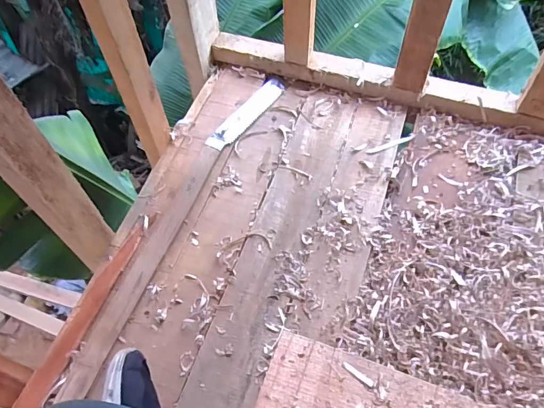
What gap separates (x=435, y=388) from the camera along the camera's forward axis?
359 mm

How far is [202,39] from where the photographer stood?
2.495ft

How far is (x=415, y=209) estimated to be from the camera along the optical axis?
2.113ft

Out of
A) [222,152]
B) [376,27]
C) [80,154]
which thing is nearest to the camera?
[222,152]

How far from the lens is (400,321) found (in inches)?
21.59

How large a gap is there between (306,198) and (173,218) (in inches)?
8.11

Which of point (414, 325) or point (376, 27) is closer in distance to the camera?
point (414, 325)

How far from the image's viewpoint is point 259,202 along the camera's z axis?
66.6cm

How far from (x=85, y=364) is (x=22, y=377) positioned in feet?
0.229

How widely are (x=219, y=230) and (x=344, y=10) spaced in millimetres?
1088

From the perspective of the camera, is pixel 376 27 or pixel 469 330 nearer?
pixel 469 330

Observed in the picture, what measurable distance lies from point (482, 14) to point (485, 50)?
0.128 metres

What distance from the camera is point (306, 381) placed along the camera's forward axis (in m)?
0.361

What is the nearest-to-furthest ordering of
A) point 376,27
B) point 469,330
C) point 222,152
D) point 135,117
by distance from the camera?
point 469,330
point 135,117
point 222,152
point 376,27

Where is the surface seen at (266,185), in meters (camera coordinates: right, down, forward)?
(-0.009, -0.030, 0.684)

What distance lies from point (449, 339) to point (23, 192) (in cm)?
53.1

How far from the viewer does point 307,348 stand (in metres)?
0.380

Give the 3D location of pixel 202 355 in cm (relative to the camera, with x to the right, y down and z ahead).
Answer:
(-9.0, 19.5, 54.9)

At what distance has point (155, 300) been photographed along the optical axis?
0.587m

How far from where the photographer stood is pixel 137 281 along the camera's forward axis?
0.591 m

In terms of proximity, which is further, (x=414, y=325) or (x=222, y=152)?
(x=222, y=152)

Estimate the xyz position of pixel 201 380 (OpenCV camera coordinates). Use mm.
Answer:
(-88, 219, 531)

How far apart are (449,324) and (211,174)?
40.8cm
